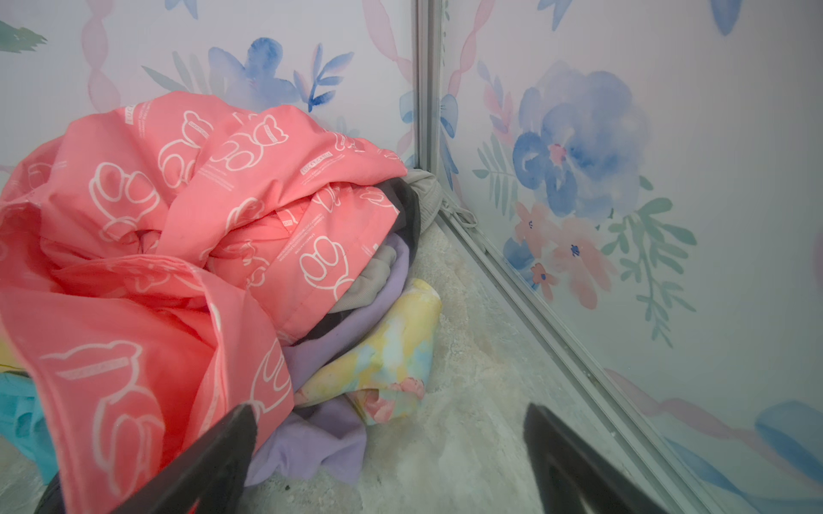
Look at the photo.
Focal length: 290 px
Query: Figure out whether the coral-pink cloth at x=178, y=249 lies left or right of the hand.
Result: Left
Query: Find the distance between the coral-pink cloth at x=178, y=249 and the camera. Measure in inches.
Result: 8 inches
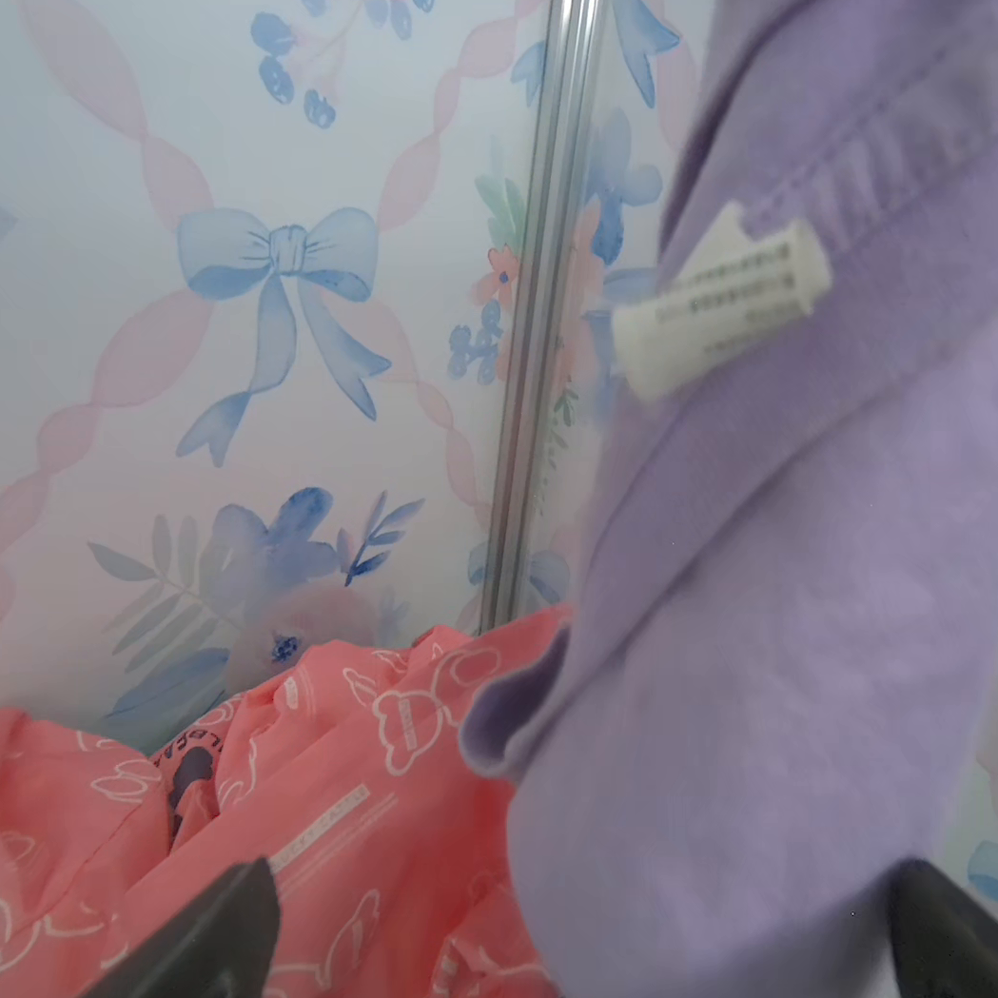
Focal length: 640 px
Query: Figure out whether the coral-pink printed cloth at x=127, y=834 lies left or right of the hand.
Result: Left
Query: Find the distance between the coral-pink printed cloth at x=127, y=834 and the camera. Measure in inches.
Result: 12 inches
